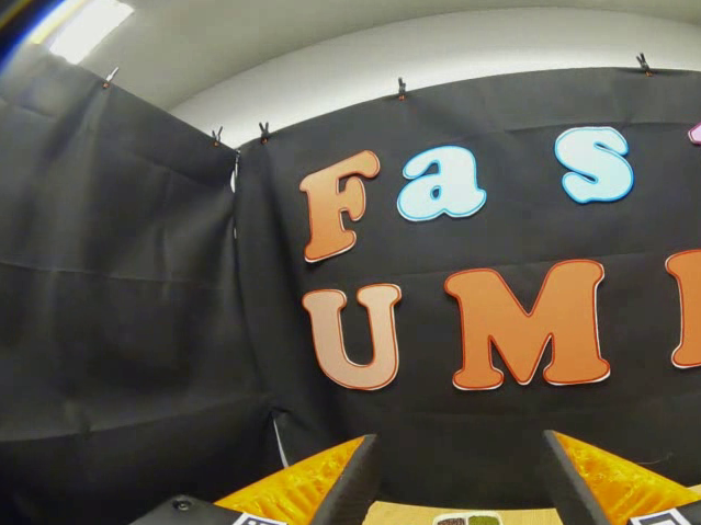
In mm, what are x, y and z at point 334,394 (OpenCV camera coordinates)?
(-66, 428, 959)

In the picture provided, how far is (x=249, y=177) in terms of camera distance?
4.340ft

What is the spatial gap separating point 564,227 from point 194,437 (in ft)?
3.725

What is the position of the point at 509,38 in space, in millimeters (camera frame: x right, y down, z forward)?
(671, -1313, 1294)

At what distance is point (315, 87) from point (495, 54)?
877mm

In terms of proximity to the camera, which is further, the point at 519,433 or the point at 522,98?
the point at 522,98

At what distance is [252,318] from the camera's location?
3.859 ft

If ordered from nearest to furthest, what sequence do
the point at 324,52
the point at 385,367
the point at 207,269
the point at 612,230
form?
the point at 612,230, the point at 385,367, the point at 207,269, the point at 324,52

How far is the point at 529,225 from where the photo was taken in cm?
72.3

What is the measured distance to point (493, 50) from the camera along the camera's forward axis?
1.334 meters

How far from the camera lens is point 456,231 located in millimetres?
824

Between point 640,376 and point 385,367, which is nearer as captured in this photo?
point 640,376

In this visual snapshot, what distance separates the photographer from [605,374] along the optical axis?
543 mm

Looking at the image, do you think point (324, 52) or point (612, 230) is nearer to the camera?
point (612, 230)

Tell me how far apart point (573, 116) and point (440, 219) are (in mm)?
495

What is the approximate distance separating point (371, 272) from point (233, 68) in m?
1.972

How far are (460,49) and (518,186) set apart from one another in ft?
3.815

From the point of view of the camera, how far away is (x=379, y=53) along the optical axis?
1456 millimetres

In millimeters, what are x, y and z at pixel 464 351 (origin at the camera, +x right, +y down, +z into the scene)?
(252, 230, 737)

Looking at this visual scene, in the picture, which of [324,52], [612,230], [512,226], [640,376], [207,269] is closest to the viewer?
[640,376]

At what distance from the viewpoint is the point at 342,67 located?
1495 mm

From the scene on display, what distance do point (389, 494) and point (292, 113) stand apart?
167.0 centimetres

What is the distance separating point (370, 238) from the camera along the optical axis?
970 millimetres
